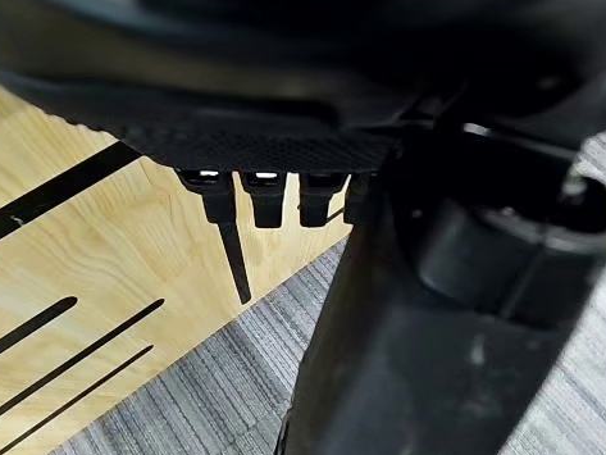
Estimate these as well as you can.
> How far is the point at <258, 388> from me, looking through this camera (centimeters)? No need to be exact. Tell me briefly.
In camera coordinates, the point at <258, 388> has a depth of 60 centimeters.
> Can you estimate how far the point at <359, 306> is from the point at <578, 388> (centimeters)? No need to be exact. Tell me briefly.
The Euclidean distance from the point at <578, 388> to the point at <359, 306> measures 71 centimeters.
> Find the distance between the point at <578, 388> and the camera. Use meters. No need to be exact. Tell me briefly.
The estimated depth of the point at <578, 388> from the camera is 0.58 meters.
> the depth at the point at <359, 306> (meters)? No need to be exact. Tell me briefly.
In camera coordinates, the point at <359, 306> has a depth of 0.05 meters.
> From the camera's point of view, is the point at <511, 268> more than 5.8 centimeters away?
no
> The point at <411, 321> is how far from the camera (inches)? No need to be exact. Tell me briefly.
Looking through the camera, the point at <411, 321> is about 2 inches away.
